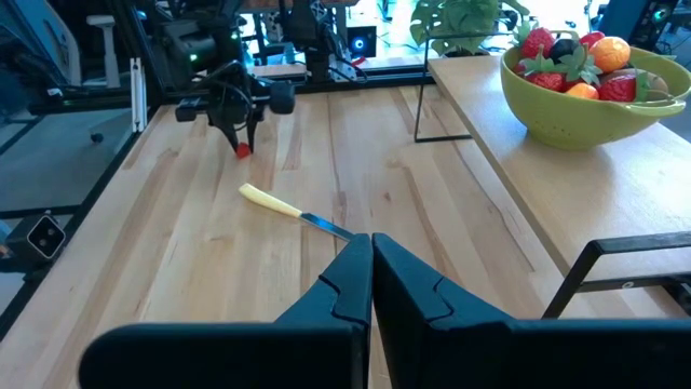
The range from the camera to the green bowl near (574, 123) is 28.6cm.
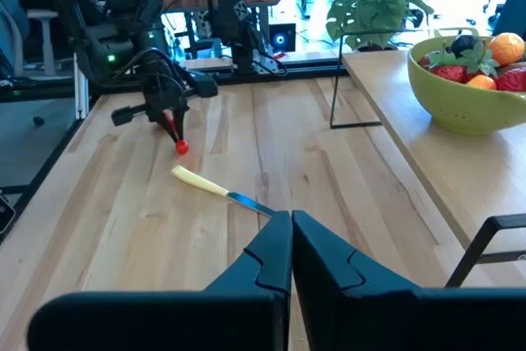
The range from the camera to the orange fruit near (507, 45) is 28.9cm.
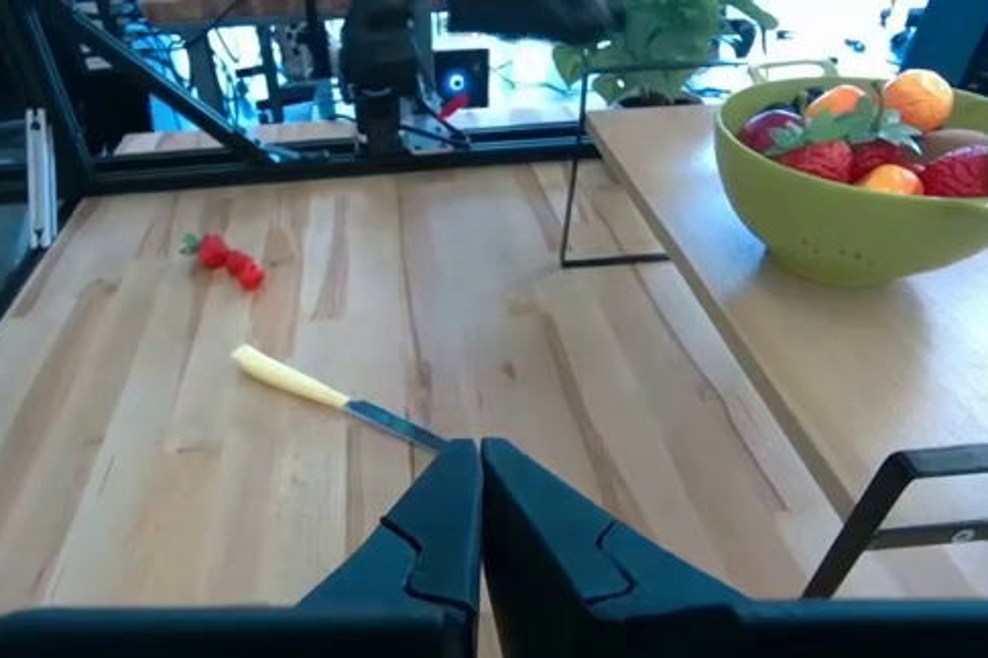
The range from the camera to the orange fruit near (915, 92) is 29.1cm.
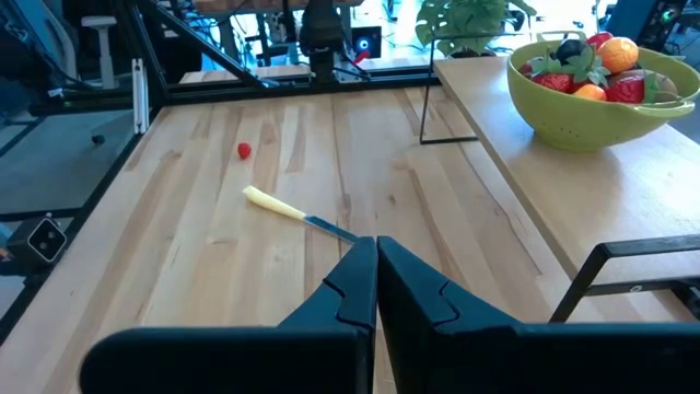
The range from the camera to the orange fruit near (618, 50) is 29.0cm.
